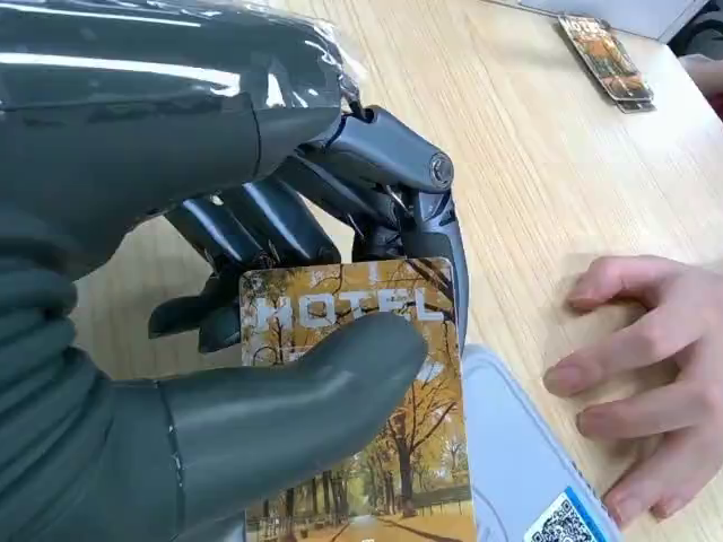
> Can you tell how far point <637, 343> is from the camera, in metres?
Around 0.197 m.
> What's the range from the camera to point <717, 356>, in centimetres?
19.5 cm from the camera.
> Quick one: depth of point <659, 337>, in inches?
7.7 in, roughly.
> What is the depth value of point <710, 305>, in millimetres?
The depth is 207 mm.
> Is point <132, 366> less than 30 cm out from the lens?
Yep
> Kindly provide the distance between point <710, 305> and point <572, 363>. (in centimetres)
Around 7.3 cm.
